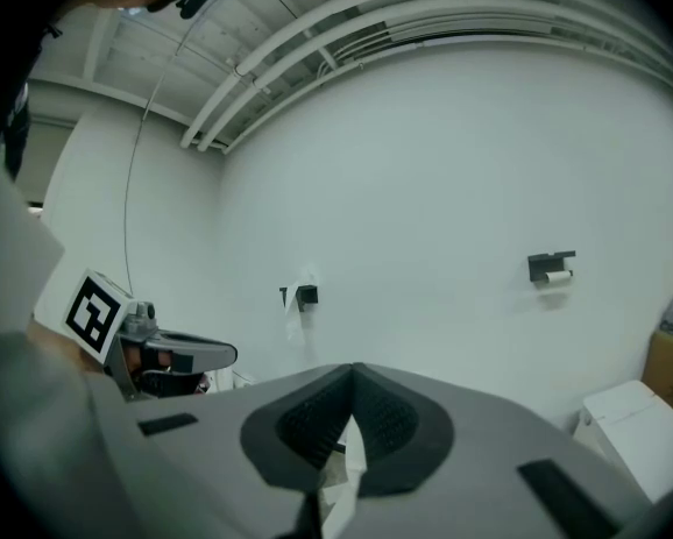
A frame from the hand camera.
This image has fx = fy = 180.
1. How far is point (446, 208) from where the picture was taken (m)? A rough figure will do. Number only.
0.62
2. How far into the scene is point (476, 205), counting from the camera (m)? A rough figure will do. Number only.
0.56
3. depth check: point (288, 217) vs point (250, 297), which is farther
point (250, 297)
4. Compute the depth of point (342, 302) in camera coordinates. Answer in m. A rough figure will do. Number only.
0.85
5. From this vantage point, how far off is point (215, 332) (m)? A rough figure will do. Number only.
1.41
